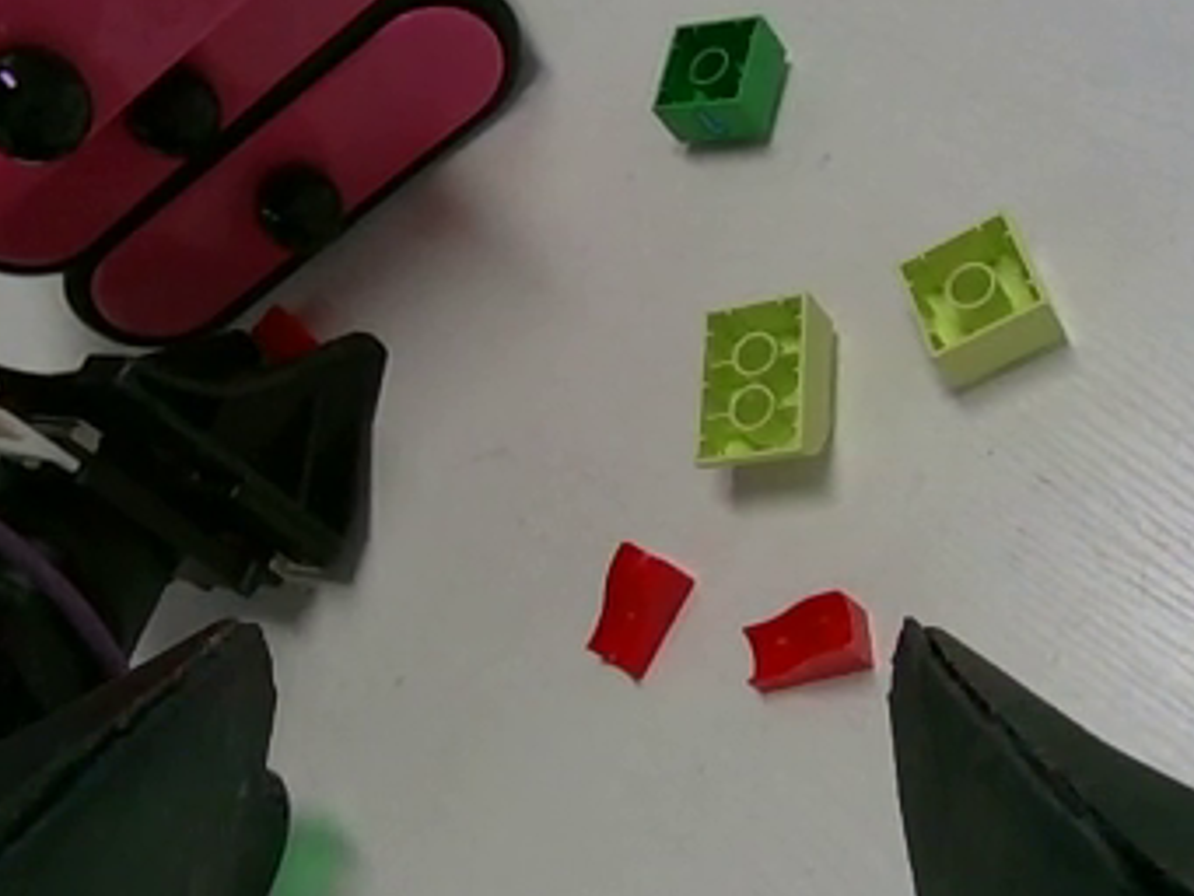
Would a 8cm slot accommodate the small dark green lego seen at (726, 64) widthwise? Yes.
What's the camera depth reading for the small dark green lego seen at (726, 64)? Its depth is about 42cm.
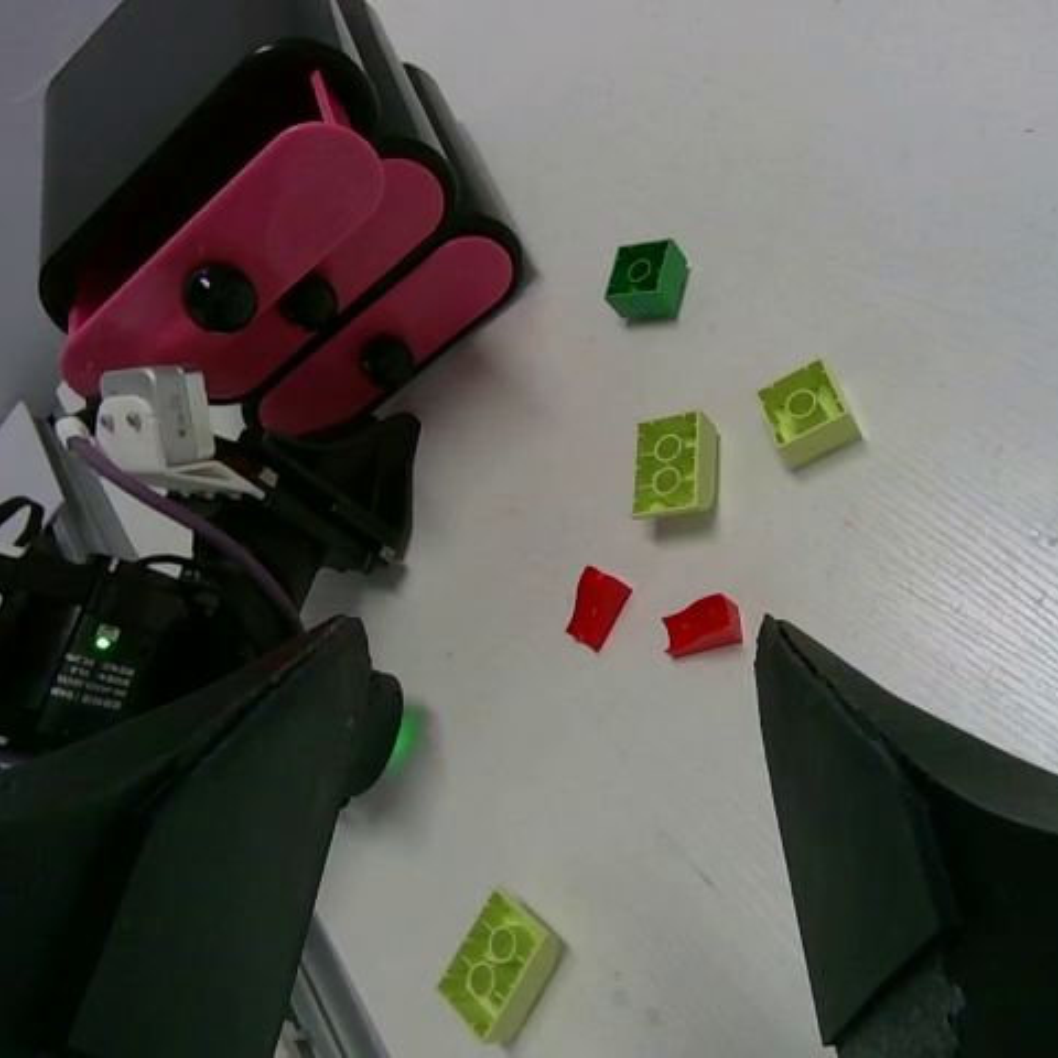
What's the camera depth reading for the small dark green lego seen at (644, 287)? Its depth is about 43cm.
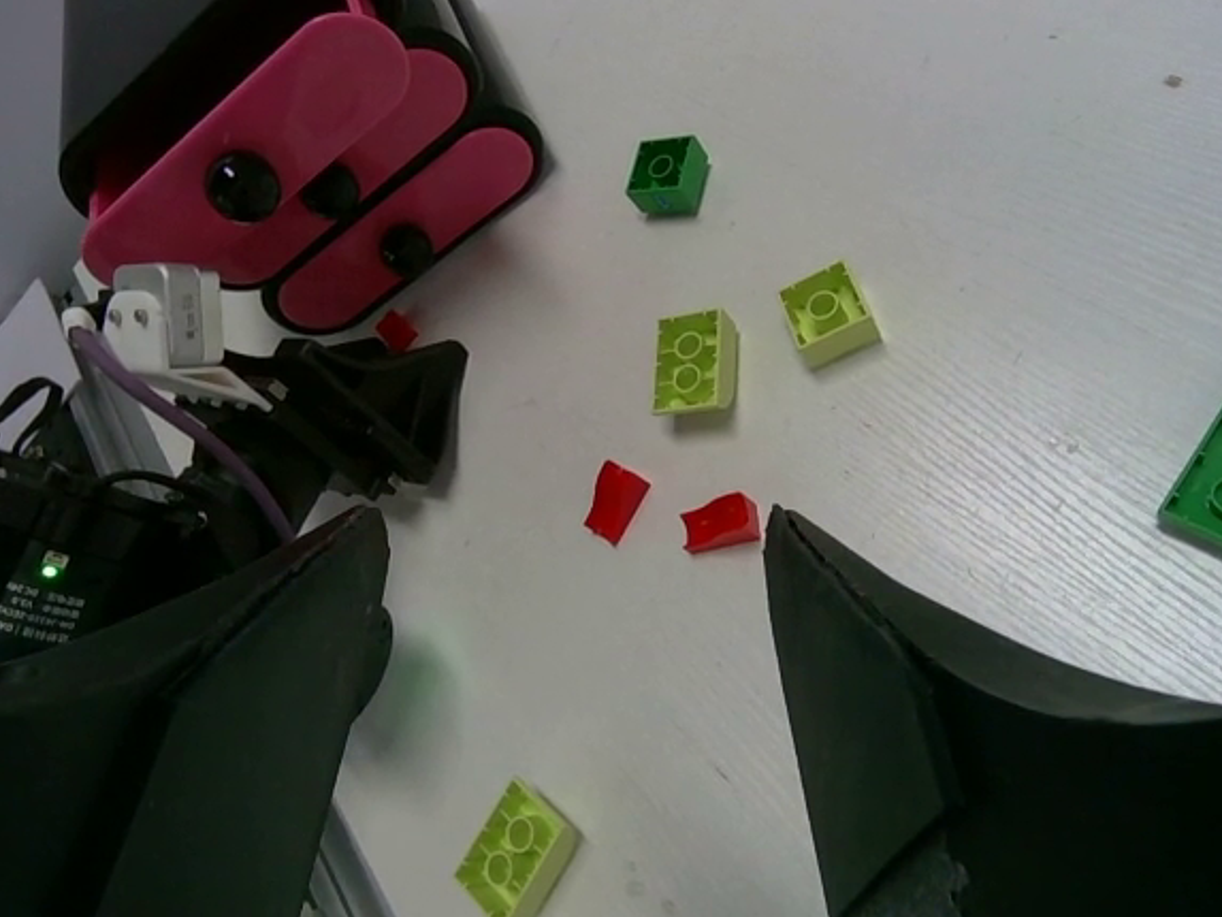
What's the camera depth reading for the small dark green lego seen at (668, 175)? Its depth is about 42cm.
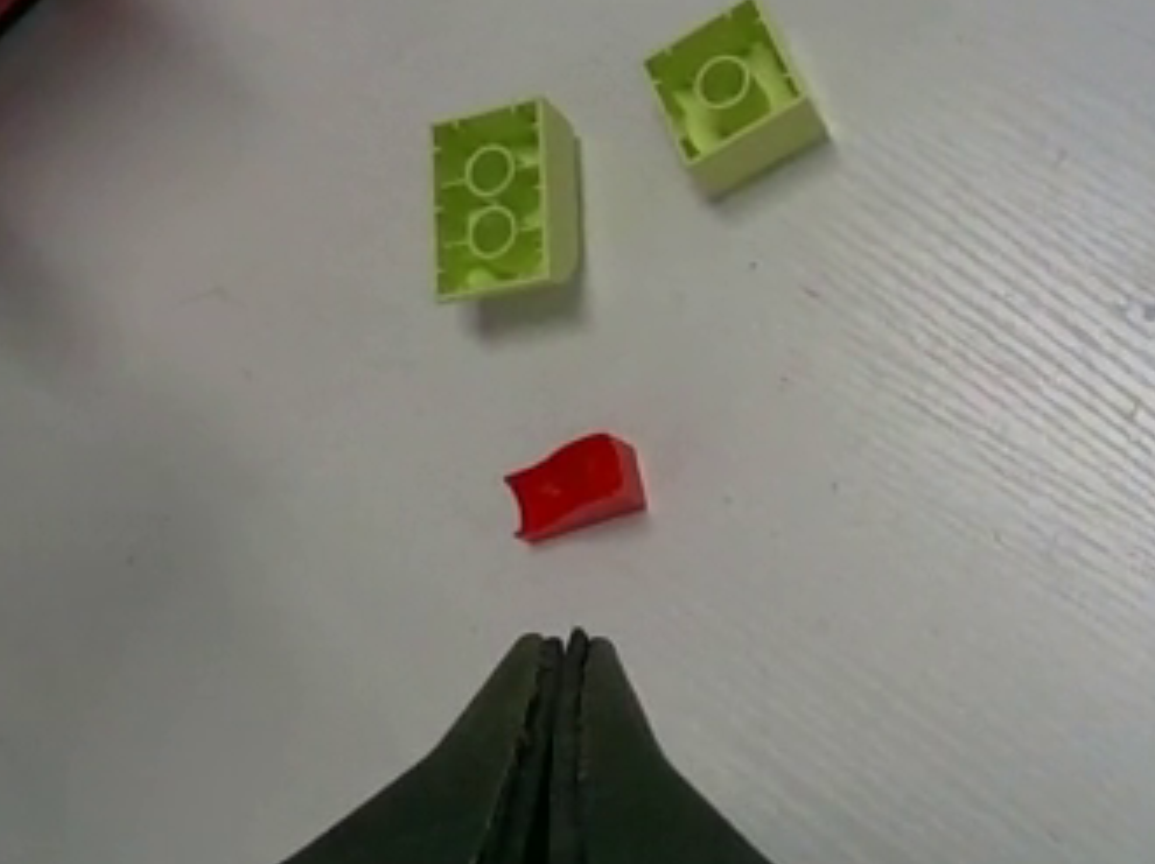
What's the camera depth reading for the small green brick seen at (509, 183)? Its depth is about 33cm.
